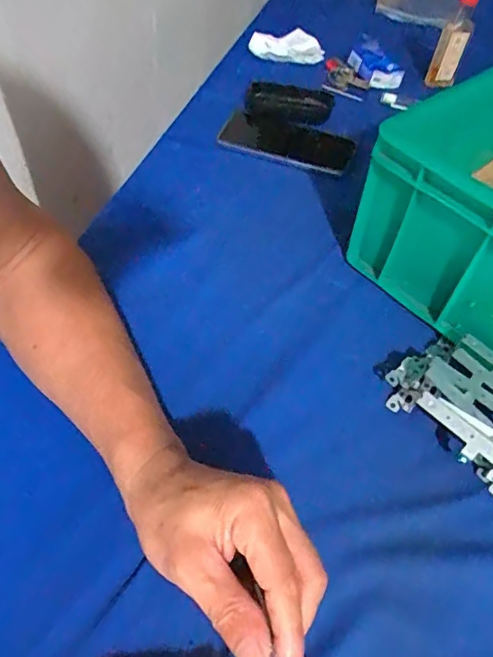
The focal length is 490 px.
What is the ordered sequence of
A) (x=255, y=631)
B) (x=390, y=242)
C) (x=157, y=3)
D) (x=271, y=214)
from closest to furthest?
1. (x=255, y=631)
2. (x=390, y=242)
3. (x=271, y=214)
4. (x=157, y=3)

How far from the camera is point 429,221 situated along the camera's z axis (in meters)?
0.399

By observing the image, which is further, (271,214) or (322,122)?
(322,122)

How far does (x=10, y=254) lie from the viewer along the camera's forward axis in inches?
14.16

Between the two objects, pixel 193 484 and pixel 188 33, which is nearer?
pixel 193 484

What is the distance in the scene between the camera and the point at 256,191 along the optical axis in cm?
56.0

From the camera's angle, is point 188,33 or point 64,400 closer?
point 64,400

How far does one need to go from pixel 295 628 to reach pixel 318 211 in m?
0.402

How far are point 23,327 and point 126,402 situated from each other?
104 millimetres

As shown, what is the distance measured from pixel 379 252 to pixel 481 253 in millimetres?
104

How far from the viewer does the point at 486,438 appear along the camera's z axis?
0.355 meters

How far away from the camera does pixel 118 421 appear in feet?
1.044

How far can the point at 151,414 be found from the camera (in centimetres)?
32.8

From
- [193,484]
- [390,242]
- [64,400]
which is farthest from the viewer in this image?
[390,242]

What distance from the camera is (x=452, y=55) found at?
65.3 cm

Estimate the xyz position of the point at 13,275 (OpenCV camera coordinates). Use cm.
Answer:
(-17.2, -3.9, 36.5)

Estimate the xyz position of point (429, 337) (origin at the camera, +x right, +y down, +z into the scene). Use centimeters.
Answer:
(16.5, 0.8, 44.6)

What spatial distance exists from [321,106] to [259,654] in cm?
57.9

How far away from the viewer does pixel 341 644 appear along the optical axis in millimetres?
298

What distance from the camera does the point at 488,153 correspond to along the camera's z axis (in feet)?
2.105

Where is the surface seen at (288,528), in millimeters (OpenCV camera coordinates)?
(23, 111, 273)

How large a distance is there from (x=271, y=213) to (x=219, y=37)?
66.7 centimetres

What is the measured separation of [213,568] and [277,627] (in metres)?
0.041
